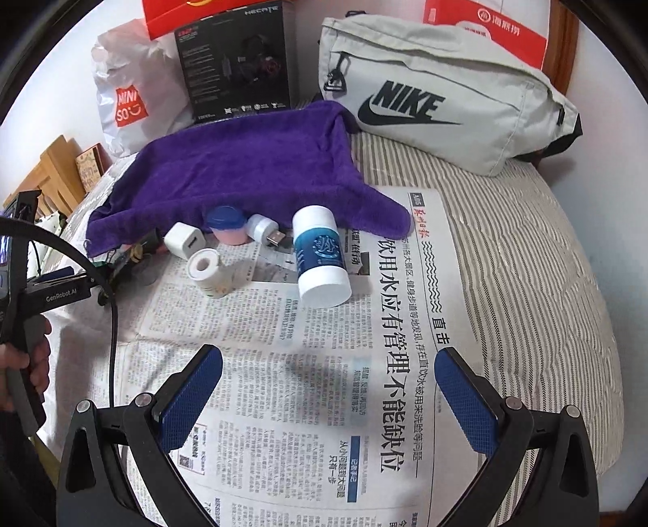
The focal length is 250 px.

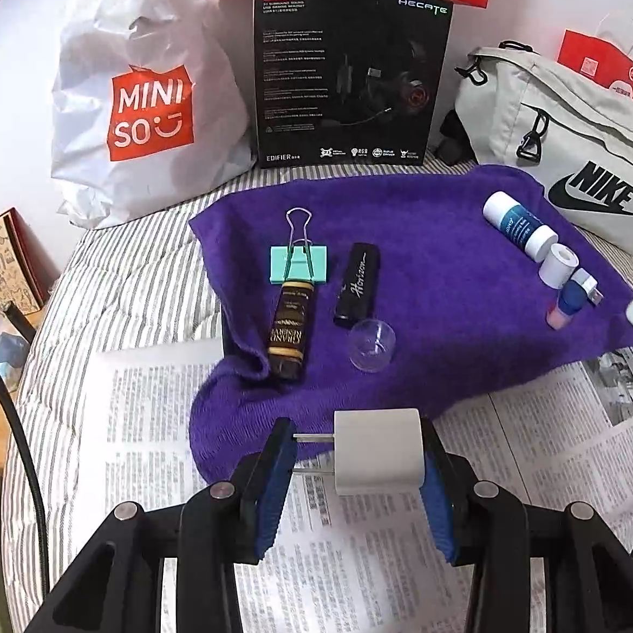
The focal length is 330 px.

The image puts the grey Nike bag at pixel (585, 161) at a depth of 27.5 centimetres.
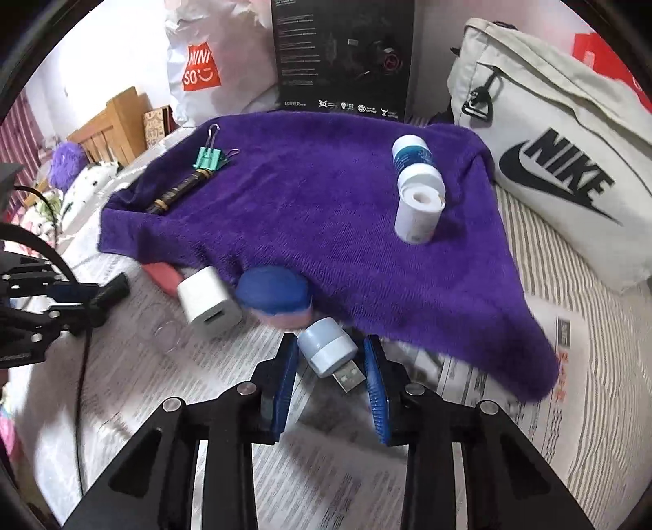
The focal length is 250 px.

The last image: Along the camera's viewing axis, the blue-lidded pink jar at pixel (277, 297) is 11.1 centimetres out.
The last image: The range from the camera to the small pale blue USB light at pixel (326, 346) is 10.9 centimetres.
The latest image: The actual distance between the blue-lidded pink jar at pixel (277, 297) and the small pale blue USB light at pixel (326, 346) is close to 3.1 centimetres.
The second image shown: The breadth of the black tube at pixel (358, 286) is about 2.4 centimetres.
